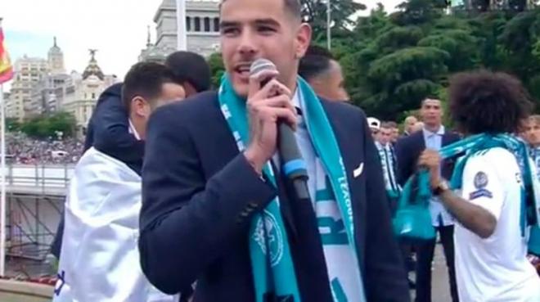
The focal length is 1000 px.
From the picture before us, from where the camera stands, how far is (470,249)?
411 centimetres

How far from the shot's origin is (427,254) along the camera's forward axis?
845cm

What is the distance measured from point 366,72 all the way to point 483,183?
114 feet

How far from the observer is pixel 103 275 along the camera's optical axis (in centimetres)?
369

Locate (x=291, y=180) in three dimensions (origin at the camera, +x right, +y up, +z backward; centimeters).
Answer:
(5, -7, -225)

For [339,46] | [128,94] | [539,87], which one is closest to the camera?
[128,94]

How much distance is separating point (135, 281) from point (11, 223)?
32.0m

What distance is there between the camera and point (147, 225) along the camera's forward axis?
228 cm

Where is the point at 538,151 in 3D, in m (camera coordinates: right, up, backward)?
(2.24, 0.00, -8.35)

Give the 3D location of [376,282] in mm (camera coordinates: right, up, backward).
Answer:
(270, -333, -2533)

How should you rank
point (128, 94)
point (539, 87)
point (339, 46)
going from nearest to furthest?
1. point (128, 94)
2. point (539, 87)
3. point (339, 46)

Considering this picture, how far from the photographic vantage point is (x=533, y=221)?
13.6 feet

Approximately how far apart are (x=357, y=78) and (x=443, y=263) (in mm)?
28590

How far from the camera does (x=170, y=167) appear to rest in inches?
90.7

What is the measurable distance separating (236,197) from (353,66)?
38513 millimetres

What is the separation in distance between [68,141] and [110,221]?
233ft

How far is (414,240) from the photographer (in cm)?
521

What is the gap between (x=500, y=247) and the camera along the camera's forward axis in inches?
158

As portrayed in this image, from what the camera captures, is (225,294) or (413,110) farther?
(413,110)

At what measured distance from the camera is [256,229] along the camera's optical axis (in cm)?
224

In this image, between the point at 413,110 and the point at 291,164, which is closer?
the point at 291,164

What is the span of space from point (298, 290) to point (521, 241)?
2.03 m

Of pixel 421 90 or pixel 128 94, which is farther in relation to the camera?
pixel 421 90
